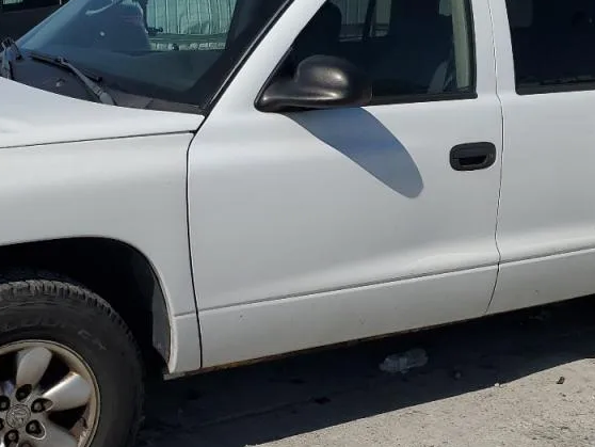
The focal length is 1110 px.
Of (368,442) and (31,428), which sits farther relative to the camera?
(368,442)

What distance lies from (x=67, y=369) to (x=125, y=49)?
1.25m

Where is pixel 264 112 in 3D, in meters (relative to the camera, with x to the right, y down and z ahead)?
(-0.11, -0.36, 3.55)

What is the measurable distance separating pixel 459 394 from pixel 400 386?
24 cm

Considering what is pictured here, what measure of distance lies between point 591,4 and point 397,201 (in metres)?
1.28

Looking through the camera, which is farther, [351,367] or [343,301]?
[351,367]

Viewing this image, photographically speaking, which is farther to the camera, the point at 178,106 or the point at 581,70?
the point at 581,70

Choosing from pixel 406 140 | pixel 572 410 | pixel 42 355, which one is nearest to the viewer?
pixel 42 355

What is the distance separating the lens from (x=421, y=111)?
388 cm

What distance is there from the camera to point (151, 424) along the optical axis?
4.28 m

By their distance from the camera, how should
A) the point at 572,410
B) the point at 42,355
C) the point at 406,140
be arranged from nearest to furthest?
the point at 42,355 → the point at 406,140 → the point at 572,410

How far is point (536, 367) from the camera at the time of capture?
505 centimetres

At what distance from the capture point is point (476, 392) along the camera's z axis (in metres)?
4.74

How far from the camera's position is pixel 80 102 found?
354 centimetres

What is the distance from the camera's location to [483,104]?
402 centimetres

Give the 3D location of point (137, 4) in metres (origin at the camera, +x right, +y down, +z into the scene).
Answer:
(-0.62, -0.84, 4.24)

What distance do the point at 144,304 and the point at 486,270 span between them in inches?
51.8

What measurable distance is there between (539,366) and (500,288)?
98 cm

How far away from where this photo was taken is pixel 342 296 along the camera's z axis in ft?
12.4

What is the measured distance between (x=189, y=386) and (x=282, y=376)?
0.42 metres

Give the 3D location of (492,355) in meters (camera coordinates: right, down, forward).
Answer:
(0.89, 0.61, 5.16)

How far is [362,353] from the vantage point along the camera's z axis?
5.09 m

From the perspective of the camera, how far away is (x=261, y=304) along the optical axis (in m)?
3.62
